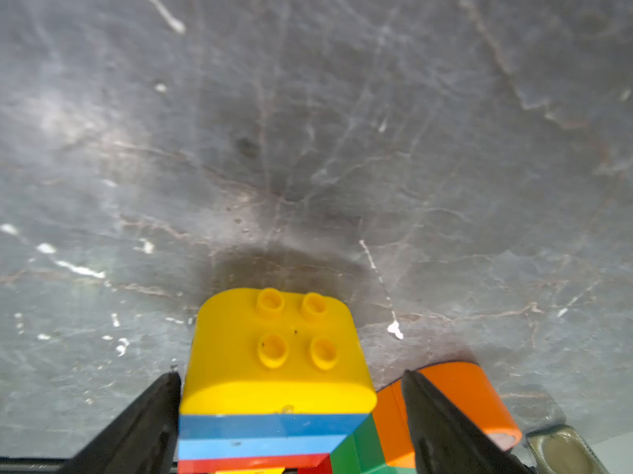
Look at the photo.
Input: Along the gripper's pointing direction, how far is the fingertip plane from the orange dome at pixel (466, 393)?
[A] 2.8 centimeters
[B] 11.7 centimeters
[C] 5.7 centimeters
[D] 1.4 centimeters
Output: [A]
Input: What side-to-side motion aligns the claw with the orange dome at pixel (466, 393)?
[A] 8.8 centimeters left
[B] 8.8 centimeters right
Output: [B]
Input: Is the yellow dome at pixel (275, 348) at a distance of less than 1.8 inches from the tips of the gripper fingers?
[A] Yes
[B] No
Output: [A]
